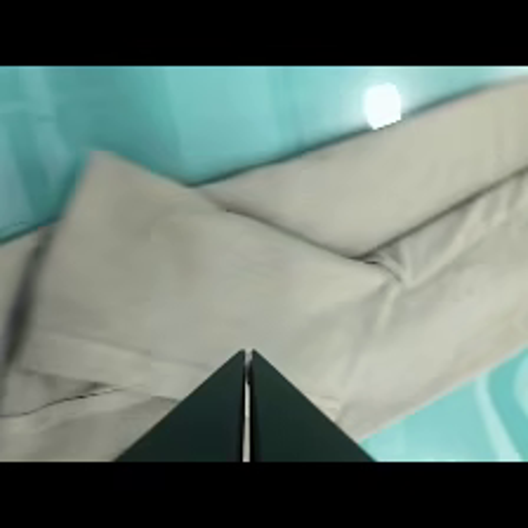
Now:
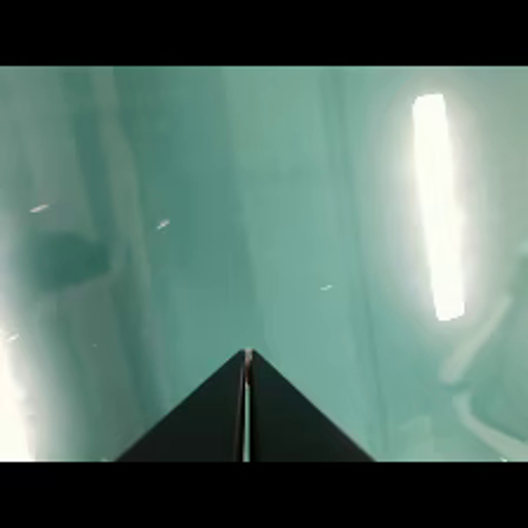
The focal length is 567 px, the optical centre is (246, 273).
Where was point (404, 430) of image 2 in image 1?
out of view
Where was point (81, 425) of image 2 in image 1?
out of view
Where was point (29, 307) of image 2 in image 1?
out of view
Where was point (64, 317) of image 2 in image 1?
out of view
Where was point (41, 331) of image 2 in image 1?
out of view
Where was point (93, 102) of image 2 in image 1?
out of view
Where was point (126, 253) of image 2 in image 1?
out of view
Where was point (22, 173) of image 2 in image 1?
out of view
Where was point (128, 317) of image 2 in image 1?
out of view
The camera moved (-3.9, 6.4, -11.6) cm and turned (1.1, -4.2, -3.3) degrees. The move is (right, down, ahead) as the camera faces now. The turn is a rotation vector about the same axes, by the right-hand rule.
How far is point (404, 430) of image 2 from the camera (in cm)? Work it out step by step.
Same point in image 1: out of view, so can't triangulate
Depth ≈ 48.6 cm
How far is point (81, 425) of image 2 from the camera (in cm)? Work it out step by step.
Same point in image 1: out of view, so can't triangulate
Depth ≈ 39.3 cm
